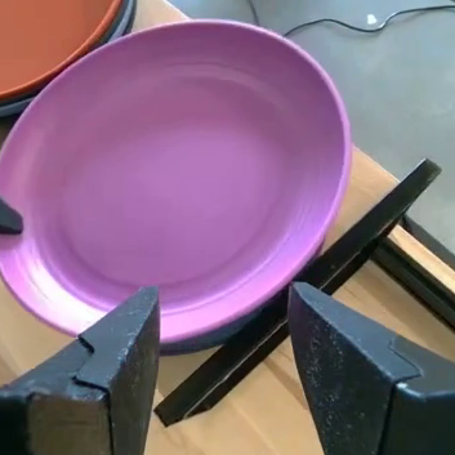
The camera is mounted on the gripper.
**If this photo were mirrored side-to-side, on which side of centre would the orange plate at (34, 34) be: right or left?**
right

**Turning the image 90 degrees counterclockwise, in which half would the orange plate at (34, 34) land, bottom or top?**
bottom

